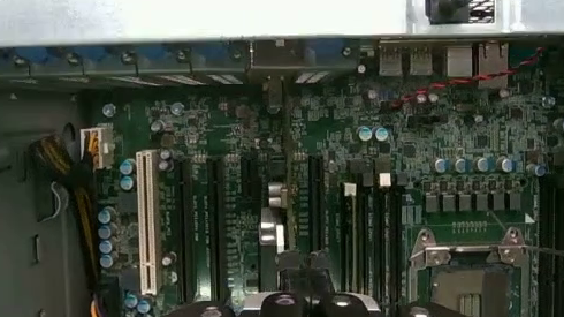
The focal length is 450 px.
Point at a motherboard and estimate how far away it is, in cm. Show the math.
Pixel: (403, 173)
Edges: (97, 184), (539, 192)
Size in pixels = √((539 - 97)² + (192 - 184)²) = 442 px
Physical size ≈ 27.5 cm
Distance = focal length × physical size / size in pixels = 450 × 27.5 / 442 = 28.0 cm
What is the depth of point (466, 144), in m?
0.280
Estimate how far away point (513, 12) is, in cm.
12.8
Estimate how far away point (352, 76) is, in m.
0.277
